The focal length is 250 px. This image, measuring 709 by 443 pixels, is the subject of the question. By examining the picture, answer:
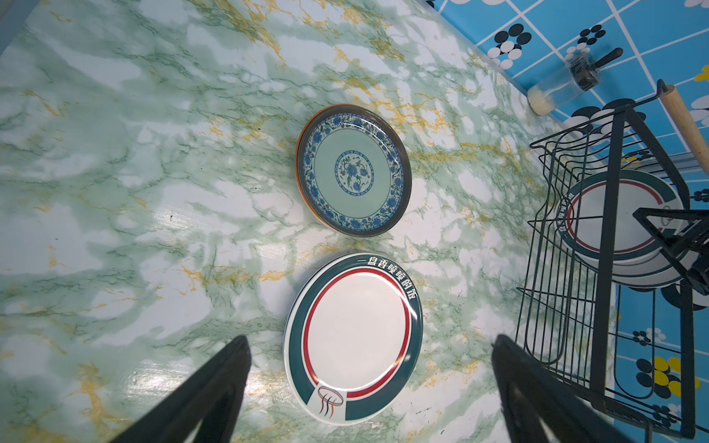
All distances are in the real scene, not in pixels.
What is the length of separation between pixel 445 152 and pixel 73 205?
0.449 m

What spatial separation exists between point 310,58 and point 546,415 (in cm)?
37.3

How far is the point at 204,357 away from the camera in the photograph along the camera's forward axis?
0.247 m

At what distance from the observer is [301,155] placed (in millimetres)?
266

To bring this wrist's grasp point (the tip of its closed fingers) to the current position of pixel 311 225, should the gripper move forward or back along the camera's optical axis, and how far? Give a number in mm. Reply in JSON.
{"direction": "forward", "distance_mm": 213}

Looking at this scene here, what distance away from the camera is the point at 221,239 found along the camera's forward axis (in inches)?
10.35

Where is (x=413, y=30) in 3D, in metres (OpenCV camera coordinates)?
(0.078, -0.279, 0.415)

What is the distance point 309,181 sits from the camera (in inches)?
10.72

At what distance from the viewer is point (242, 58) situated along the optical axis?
0.289 meters

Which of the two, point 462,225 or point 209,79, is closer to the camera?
point 209,79

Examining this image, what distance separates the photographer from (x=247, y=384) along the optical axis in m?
0.262

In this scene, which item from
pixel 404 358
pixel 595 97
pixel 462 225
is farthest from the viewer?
pixel 595 97

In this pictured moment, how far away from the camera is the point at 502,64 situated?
1.757ft

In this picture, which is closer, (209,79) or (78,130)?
(78,130)

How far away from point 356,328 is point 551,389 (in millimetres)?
277

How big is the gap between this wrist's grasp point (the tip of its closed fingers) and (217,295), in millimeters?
226

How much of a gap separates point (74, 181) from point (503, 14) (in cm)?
63.2

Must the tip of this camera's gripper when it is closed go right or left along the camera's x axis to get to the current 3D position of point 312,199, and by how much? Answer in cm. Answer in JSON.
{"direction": "left", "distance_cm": 5.8}

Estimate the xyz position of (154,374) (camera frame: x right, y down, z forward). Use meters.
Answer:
(-0.196, 0.144, 0.229)

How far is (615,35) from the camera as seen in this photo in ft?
1.450

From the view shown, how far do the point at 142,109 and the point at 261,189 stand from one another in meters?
0.129

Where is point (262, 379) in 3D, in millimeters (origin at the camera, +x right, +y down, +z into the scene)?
(-113, 174, 268)

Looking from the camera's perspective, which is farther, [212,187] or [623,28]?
[623,28]

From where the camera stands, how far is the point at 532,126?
0.551 m

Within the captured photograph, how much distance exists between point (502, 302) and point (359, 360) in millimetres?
291

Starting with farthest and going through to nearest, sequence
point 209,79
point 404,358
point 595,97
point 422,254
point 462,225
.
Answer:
point 595,97, point 462,225, point 422,254, point 404,358, point 209,79

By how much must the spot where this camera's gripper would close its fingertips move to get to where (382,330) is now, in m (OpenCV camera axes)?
(0.021, 0.104, 0.239)
